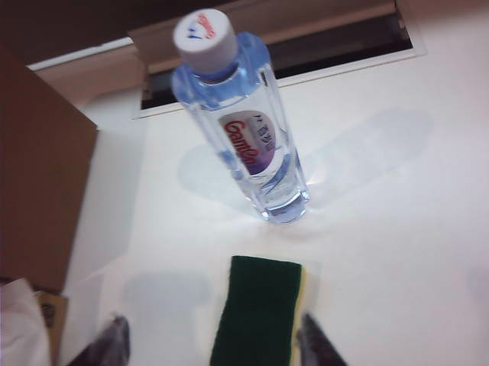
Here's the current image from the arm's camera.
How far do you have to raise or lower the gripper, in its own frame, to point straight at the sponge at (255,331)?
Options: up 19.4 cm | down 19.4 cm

down 19.4 cm

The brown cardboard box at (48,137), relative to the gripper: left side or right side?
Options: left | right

left

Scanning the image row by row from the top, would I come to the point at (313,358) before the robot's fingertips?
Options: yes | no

no

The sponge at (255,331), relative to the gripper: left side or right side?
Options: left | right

right

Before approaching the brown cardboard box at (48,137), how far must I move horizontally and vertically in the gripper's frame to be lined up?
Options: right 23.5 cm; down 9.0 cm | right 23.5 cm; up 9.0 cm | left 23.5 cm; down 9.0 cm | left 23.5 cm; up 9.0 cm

left 23.5 cm; down 9.0 cm

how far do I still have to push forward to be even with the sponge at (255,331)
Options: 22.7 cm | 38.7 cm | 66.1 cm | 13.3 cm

13.3 cm

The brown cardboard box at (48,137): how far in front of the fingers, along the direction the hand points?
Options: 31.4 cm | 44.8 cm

31.4 cm

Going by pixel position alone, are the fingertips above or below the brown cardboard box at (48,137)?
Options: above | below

below

